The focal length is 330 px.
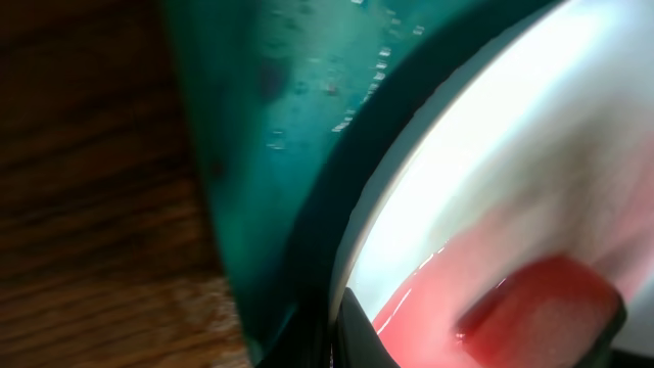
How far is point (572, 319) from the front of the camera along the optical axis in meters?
0.116

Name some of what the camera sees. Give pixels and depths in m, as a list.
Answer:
- plate [511, 153]: 0.098 m
- tray [276, 123]: 0.075 m

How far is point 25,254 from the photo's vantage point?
73 millimetres

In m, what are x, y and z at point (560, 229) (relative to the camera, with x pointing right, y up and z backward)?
(0.086, -0.017, -0.122)

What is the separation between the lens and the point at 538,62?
0.087 m

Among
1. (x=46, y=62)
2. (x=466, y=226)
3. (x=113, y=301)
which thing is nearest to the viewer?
(x=46, y=62)

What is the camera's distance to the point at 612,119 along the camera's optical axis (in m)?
0.106

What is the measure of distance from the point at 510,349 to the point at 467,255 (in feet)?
0.137

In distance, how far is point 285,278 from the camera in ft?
0.307

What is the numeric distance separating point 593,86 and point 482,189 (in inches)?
1.74

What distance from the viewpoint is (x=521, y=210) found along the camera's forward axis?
0.110 metres

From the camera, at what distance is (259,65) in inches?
2.72

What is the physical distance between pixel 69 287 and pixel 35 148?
0.115ft

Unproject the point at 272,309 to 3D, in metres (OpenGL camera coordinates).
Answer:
(-0.017, -0.036, -0.097)

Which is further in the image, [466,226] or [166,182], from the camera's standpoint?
[466,226]

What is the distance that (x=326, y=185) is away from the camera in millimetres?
85

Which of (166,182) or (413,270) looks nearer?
(166,182)

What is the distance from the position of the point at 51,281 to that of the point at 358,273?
7.6 cm
